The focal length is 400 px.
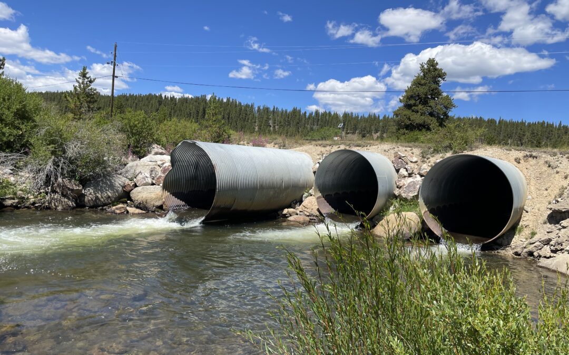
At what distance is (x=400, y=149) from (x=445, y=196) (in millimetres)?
5951

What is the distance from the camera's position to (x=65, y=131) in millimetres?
15156

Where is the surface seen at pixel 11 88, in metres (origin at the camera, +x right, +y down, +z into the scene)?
(-10.48, -3.42, 15.31)

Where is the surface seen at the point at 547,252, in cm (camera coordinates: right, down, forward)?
(652, 187, 988)

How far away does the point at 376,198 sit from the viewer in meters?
12.8

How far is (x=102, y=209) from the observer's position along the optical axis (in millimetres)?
14531

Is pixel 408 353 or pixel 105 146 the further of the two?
pixel 105 146

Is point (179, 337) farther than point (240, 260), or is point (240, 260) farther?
point (240, 260)

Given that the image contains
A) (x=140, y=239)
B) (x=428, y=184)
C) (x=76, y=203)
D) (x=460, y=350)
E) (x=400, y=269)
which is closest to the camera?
(x=460, y=350)

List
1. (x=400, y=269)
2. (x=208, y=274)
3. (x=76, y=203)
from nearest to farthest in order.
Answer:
(x=400, y=269), (x=208, y=274), (x=76, y=203)

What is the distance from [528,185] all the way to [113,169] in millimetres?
15077

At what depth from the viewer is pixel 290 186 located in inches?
585

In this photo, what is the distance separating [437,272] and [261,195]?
36.6 ft

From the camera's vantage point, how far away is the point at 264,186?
13.5 meters

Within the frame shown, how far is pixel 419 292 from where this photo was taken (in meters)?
2.54

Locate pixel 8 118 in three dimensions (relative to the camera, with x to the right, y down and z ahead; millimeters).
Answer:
(-10222, -2202, 14758)

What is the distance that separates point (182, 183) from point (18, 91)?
25.0ft

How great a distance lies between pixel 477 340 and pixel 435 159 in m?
15.7

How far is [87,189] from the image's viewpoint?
14.9 m

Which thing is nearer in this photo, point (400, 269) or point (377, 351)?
point (377, 351)

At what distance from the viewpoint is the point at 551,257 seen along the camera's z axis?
32.0ft

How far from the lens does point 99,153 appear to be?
1538cm

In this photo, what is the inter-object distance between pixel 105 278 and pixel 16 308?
5.23 feet
